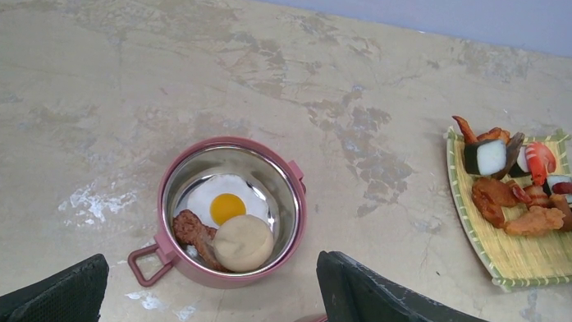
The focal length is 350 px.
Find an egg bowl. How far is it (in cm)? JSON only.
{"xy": [221, 155], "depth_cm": 37.4}
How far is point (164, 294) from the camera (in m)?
0.356
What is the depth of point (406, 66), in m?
0.550
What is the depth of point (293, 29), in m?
0.528
